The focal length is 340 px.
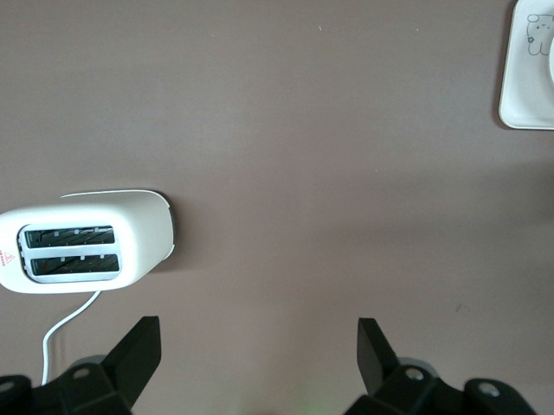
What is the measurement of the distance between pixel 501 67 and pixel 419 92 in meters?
0.14

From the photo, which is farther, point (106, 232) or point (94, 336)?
point (94, 336)

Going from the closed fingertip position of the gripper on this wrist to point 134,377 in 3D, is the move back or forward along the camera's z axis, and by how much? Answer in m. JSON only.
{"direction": "back", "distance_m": 0.038}

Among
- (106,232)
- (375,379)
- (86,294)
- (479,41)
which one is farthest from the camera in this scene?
(86,294)

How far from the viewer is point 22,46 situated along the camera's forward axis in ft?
1.89

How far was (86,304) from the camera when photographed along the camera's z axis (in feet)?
2.16

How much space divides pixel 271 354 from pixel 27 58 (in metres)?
0.70

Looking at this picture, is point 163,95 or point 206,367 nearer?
point 163,95

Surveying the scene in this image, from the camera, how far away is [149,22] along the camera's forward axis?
0.56 m

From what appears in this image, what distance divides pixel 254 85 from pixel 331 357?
542 millimetres

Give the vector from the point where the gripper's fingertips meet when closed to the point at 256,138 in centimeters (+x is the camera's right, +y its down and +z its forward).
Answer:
(-3.1, -19.1, 43.3)

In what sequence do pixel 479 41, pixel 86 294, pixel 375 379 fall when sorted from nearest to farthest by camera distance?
pixel 375 379 → pixel 479 41 → pixel 86 294

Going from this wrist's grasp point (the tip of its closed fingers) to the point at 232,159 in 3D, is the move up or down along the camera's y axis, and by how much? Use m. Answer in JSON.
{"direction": "up", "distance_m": 0.155}

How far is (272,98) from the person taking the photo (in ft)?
1.92

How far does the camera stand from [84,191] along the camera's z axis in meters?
0.62

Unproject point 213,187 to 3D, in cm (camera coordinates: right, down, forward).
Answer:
(-12.1, -4.4, 61.4)

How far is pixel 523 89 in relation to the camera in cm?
57.1

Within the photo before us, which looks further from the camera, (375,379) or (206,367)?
(206,367)

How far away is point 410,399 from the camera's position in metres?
0.09

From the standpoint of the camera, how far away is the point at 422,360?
670 millimetres

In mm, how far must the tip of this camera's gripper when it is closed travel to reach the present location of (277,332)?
531

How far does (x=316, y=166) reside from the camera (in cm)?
60.4

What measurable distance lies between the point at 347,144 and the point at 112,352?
537 mm

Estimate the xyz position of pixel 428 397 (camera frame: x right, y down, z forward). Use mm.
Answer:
(42, 53, 95)

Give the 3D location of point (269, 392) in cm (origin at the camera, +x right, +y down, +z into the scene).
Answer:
(-2.1, 37.6, 68.9)

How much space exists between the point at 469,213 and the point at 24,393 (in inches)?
26.43

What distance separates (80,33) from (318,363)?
751 millimetres
